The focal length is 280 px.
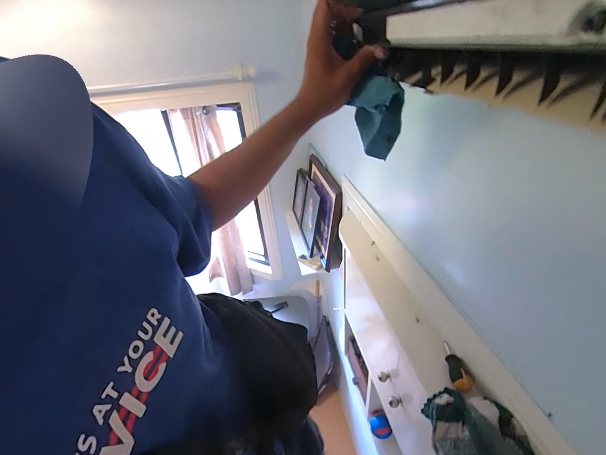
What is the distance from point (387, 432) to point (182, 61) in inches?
70.20

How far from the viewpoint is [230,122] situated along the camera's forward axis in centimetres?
161.6

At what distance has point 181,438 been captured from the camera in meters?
0.236

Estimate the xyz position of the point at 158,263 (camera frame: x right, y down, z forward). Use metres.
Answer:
(-0.119, 0.030, 0.232)

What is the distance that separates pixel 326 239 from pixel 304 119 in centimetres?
96.1

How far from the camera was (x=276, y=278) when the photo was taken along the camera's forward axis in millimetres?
2180

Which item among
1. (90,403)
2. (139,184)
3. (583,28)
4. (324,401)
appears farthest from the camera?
(324,401)

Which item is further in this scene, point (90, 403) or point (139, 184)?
point (139, 184)

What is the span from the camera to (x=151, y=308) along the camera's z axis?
0.720 feet

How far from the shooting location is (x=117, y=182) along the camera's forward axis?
0.227 metres

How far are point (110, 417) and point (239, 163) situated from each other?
33.5 cm

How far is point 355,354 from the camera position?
1.089m

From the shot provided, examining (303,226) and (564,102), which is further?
(303,226)

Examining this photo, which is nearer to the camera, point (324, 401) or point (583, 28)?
point (583, 28)

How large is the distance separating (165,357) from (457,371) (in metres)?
0.490

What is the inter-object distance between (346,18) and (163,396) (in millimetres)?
466

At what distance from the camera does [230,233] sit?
1947mm

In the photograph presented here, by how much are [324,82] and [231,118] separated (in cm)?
136.0

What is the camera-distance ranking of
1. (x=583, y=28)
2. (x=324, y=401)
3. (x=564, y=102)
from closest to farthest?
1. (x=583, y=28)
2. (x=564, y=102)
3. (x=324, y=401)

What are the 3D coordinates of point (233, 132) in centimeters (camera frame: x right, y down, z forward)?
(-41.2, -56.2, 166.4)

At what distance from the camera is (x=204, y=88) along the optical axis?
1417mm

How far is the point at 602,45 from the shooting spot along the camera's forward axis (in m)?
0.128

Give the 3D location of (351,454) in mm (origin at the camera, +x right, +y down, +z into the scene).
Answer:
(318, 1489, 1836)
